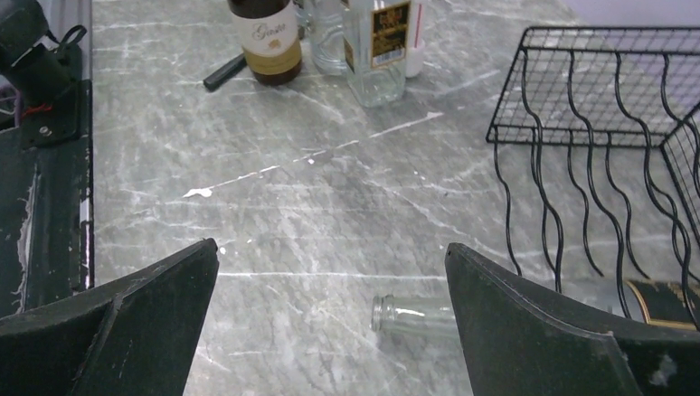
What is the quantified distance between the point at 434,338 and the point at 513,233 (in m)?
0.138

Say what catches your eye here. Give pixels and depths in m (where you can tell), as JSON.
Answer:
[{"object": "brown wine bottle", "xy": [265, 33], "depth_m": 0.463}, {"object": "square clear bottle", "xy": [377, 42]}]

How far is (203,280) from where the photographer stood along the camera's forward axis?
0.443 feet

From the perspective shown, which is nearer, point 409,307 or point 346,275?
point 409,307

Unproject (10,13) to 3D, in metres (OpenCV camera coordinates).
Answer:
(-0.381, -0.207, 0.432)

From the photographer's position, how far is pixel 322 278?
15.24 inches

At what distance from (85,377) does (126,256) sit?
385mm

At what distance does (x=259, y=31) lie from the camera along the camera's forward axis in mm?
460

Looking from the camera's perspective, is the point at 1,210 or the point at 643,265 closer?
the point at 643,265

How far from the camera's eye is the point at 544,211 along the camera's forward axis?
1.340 feet

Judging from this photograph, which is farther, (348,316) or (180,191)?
(180,191)

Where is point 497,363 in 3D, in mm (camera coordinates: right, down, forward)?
(37, 41, 98)

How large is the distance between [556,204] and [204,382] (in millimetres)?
389

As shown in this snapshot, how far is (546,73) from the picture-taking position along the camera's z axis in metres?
0.522

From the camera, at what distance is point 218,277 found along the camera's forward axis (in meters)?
0.393

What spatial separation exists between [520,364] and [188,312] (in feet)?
0.314

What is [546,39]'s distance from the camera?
55.8 centimetres

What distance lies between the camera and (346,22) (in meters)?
0.432
